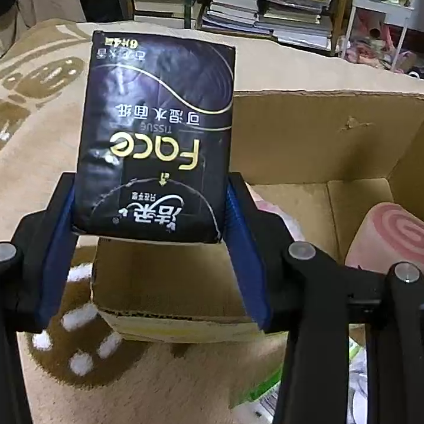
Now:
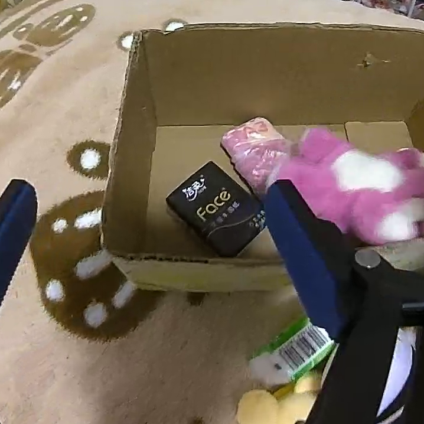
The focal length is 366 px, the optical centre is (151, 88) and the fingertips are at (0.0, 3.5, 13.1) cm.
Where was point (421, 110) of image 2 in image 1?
[403, 168]
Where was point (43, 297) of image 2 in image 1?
[30, 346]
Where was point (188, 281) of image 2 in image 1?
[172, 333]
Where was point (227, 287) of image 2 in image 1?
[209, 339]
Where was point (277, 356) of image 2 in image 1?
[258, 404]
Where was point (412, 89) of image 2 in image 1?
[393, 148]
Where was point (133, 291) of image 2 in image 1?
[118, 342]
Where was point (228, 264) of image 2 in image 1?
[211, 321]
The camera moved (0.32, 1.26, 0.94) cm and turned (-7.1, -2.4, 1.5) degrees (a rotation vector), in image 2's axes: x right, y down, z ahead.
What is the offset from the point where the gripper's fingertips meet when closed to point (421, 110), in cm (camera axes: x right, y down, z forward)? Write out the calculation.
Match in image 1: (403, 168)
Lens distortion: too large to triangulate
Estimated depth ≈ 25.2 cm
Right of the camera ≈ 23.4 cm
Down from the camera ≈ 1.9 cm
Offset = (right, down, depth) - fingertips = (23.4, 1.9, 25.2) - (0.0, 3.5, 13.1) = (23.4, -1.6, 12.1) cm
Is that point where the fingertips would close? no
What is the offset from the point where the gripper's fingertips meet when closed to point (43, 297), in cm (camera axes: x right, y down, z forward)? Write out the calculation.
Match in image 1: (30, 346)
Lens distortion: too large to triangulate
Estimated depth ≈ 22.2 cm
Right of the camera ≈ -7.8 cm
Down from the camera ≈ 14.9 cm
Offset = (right, down, depth) - fingertips = (-7.8, 14.9, 22.2) - (0.0, 3.5, 13.1) = (-7.8, 11.4, 9.1) cm
Is that point where the fingertips would close? no
